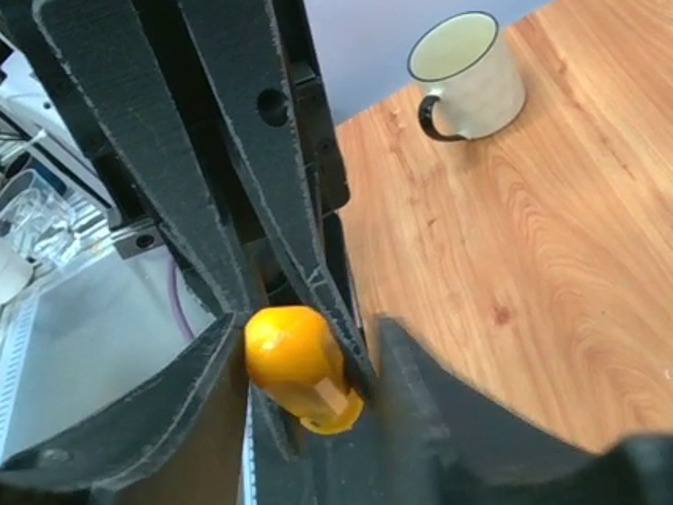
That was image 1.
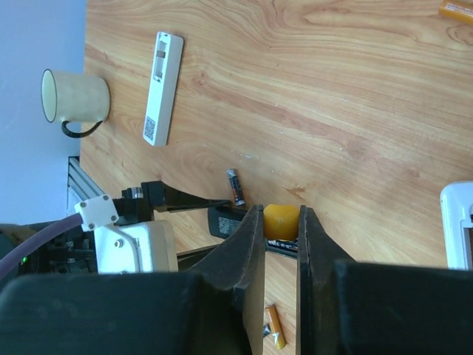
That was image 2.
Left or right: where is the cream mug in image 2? left
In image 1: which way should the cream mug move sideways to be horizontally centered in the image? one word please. left
